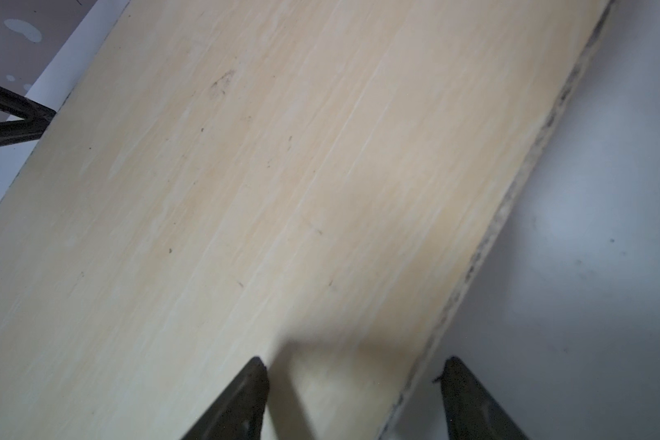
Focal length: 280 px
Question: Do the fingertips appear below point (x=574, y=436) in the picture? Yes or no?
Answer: No.

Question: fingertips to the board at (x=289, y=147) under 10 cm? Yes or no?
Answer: Yes.

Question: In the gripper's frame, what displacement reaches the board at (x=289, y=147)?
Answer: 2.8 cm to the left / 6.0 cm up / 5.1 cm forward.

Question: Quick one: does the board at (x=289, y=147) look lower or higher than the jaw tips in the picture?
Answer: Higher.

